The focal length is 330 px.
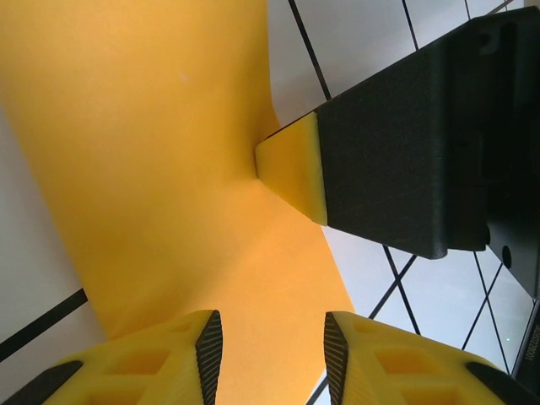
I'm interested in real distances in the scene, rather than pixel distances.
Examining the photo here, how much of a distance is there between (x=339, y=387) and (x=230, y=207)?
0.070 m

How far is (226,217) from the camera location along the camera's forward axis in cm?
12.4

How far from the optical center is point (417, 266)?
209 mm

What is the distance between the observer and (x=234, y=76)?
0.127 metres

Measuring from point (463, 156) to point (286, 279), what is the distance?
82 millimetres

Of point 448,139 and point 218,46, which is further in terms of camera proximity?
point 218,46

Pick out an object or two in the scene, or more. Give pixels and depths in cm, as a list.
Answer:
- paper [169,169]: 11.1 cm

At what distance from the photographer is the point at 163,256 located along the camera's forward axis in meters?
0.109

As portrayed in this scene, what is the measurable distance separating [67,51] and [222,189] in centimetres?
6.2

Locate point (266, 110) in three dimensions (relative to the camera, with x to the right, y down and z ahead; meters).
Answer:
(-0.001, -0.038, 0.137)

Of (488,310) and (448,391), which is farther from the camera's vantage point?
(488,310)

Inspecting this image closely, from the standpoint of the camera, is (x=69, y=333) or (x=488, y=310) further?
(x=488, y=310)

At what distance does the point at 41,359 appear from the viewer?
0.088 meters

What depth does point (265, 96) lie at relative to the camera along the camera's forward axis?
0.449 ft

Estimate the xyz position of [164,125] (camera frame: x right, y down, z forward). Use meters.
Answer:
(-0.034, -0.026, 0.110)

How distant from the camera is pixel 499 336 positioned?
0.973ft

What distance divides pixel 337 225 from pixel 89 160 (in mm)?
76

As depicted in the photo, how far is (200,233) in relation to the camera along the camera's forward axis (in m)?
0.117
